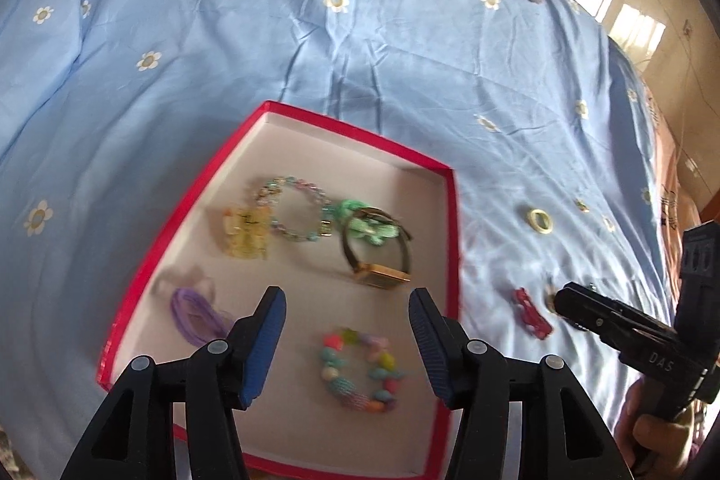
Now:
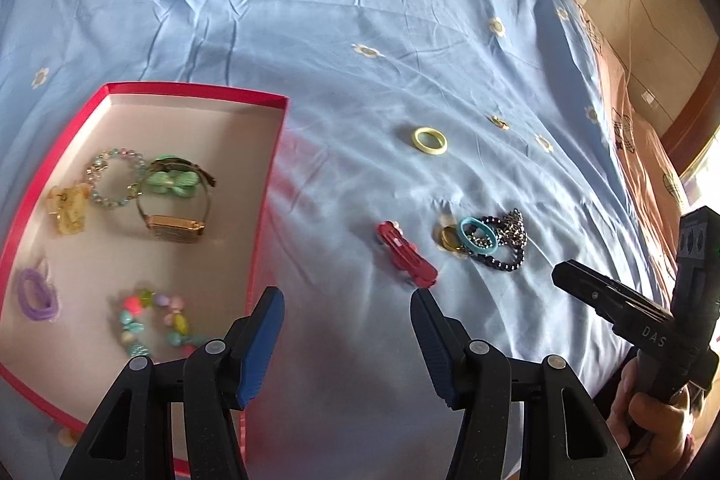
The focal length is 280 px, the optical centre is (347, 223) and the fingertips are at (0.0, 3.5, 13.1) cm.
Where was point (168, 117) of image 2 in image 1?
[335, 155]
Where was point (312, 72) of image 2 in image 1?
[456, 141]
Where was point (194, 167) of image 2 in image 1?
[394, 222]
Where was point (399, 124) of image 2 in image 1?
[520, 203]
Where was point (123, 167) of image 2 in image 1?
[300, 199]
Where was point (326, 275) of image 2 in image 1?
[488, 326]
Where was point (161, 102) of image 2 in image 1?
[326, 137]
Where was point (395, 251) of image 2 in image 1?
[527, 311]
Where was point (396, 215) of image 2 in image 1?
[523, 282]
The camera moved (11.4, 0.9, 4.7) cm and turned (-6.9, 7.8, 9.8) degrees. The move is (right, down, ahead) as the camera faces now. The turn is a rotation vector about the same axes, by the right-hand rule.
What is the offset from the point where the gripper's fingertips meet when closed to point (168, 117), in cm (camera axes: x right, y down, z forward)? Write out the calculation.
Match in image 1: (335, 155)
Lens distortion: too large to triangulate
Depth by eye ≈ 21.5 cm
Right of the camera ≈ -17.3 cm
Down from the camera ≈ -10.2 cm
Offset = (right, down, depth) − fingertips = (-17.3, -10.2, 21.5) − (0.0, 3.5, 13.1) = (-17.3, -13.7, 8.4) cm
Between the fingers? no
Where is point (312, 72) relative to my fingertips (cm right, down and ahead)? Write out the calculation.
Match in image 1: (456, 141)
Lens distortion: too large to triangulate
Depth by eye ≈ 29.1 cm
Right of the camera ≈ -4.1 cm
Down from the camera ≈ -17.7 cm
Offset = (right, down, depth) − fingertips = (-4.1, -17.7, 29.1) − (0.0, 3.5, 13.1) = (-4.1, -21.2, 16.0) cm
Between the fingers? no
